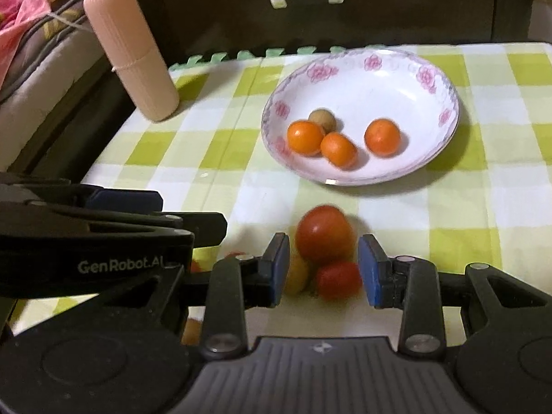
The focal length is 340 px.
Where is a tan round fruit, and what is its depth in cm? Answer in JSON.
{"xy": [323, 119], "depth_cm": 31.5}
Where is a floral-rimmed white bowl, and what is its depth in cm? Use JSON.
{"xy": [429, 120], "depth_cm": 30.9}
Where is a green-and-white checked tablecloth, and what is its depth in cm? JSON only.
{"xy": [525, 175], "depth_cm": 26.1}
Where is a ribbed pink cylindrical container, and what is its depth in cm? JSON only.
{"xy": [130, 47], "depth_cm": 32.1}
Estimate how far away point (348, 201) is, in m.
0.285
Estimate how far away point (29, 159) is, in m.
0.303
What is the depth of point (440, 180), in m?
0.279
